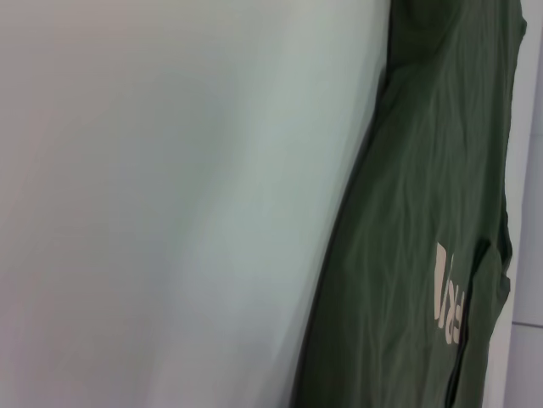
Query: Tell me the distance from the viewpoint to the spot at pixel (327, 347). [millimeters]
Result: Estimated at 188 mm.
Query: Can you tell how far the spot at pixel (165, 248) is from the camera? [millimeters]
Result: Maybe 120 mm.
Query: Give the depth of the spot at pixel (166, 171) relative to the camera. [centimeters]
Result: Depth: 11.9 cm.
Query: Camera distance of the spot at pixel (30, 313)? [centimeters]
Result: 9.0 cm, roughly.
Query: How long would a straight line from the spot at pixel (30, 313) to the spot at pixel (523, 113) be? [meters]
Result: Around 0.917 m.
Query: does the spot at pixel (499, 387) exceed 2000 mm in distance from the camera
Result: No
